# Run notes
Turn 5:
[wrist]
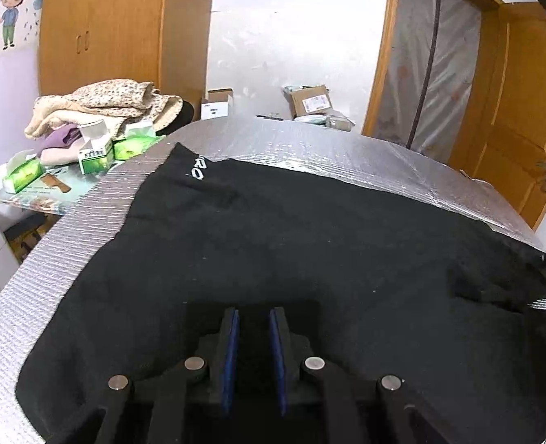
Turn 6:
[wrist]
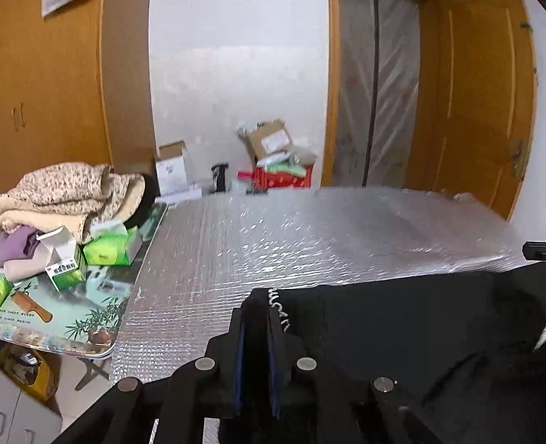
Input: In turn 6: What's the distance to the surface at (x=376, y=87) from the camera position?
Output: 147.9 cm
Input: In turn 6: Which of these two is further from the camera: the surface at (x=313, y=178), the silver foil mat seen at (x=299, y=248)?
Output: the surface at (x=313, y=178)
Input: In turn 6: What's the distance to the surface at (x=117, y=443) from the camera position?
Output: 3.4 cm
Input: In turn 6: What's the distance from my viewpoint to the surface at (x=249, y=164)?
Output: 137.6 cm
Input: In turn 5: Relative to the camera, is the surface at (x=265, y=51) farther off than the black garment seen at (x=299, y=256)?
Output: yes
